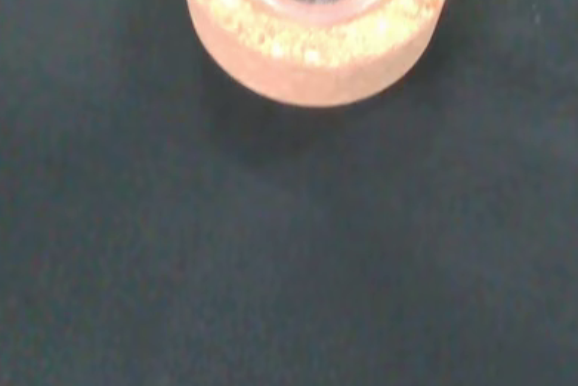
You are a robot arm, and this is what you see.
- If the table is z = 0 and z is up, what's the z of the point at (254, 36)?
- 2.6 centimetres
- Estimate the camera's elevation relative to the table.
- 25.4 centimetres
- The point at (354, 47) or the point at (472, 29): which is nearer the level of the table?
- the point at (472, 29)
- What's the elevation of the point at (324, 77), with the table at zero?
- 1.9 centimetres
